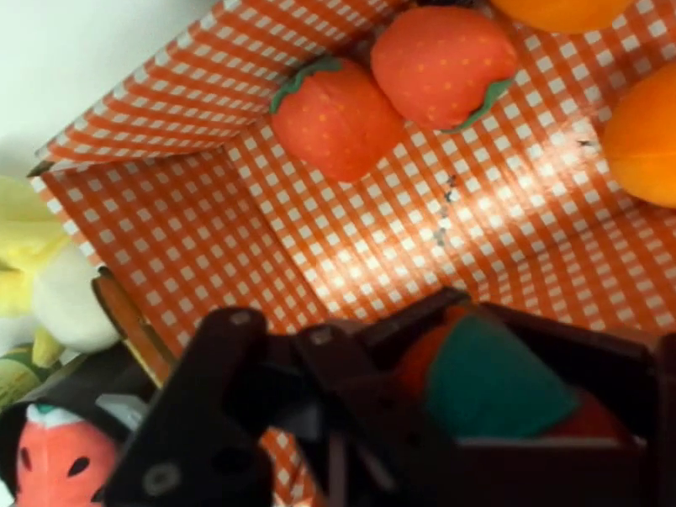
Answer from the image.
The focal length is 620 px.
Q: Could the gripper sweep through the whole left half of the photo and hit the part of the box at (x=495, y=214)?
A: No
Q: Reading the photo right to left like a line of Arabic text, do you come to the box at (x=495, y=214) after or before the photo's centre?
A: Before
